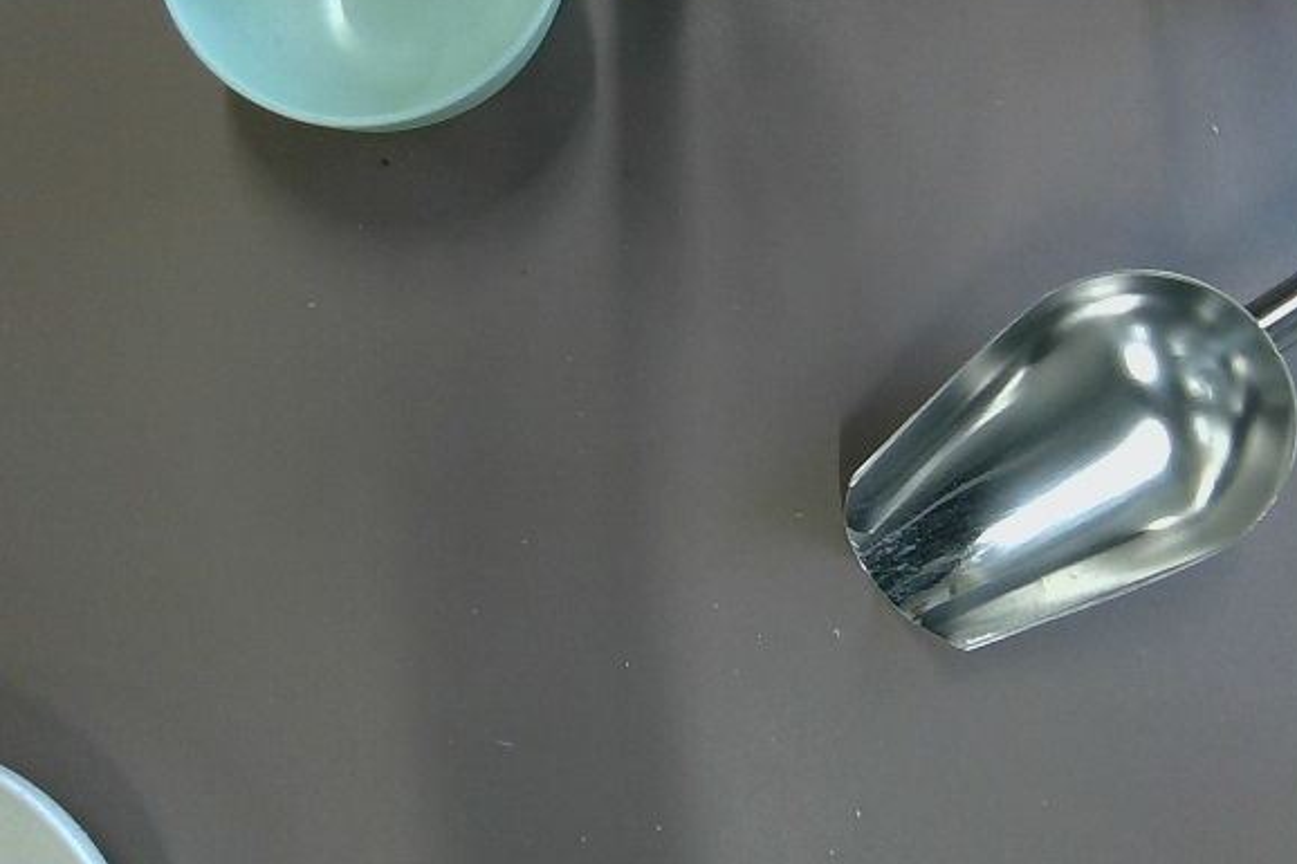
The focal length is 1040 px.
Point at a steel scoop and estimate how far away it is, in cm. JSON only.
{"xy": [1114, 440], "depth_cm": 34.6}
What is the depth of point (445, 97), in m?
0.329
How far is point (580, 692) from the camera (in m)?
0.368
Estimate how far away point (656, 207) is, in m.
0.378
